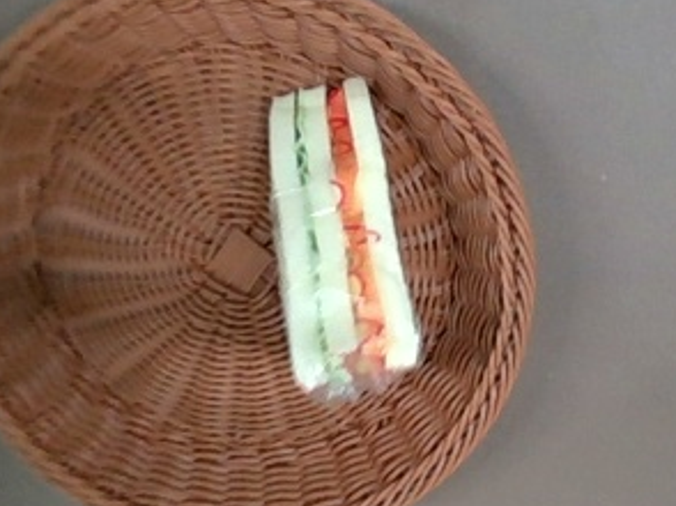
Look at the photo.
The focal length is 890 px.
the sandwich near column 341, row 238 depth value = 38 cm
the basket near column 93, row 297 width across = 29 cm
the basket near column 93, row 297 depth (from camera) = 47 cm
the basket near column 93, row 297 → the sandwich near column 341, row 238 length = 17 cm
